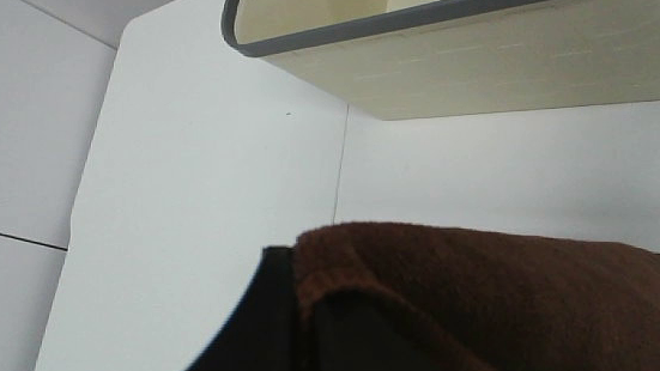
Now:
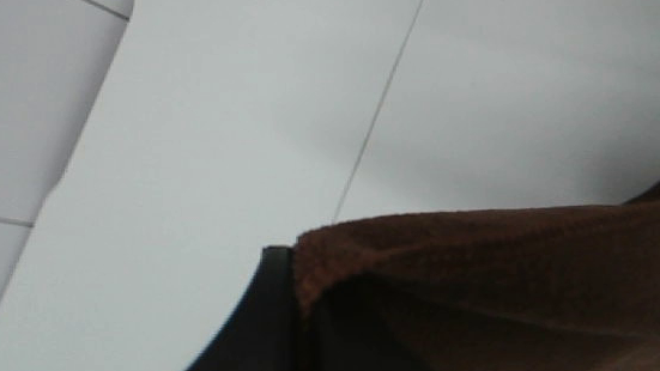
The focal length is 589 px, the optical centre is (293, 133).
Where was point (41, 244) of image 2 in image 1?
out of view
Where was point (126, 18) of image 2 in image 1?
[64, 249]
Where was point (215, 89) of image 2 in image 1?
[162, 303]
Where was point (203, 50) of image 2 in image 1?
[145, 266]
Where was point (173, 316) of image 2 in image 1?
out of view
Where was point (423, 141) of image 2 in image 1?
hidden
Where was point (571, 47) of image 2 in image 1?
[476, 198]
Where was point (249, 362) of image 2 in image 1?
on the gripper
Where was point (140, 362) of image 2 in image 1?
out of view
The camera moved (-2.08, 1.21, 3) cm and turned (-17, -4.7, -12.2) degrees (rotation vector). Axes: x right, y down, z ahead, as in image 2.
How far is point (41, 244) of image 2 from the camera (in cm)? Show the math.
Match in image 1: out of view, so can't triangulate
Depth: about 100.2 cm
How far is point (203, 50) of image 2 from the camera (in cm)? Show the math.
Match in image 1: (145, 266)
Lens distortion: small
Corrected for the turn = (145, 266) rotated by (17, 4.7, 12.2) degrees = (192, 61)
Disparity in x = 192 - 203 = -11 px
Pixels from centre = 192 - 293 = -101 px
Depth = (focal length * move right - pixels from centre * move ahead) / disparity = (589 * (-2.08) - (-101) * 3) / (-11) = (-1225.12 - (-303)) / (-11) = -922.12 / (-11) = 83.8 cm
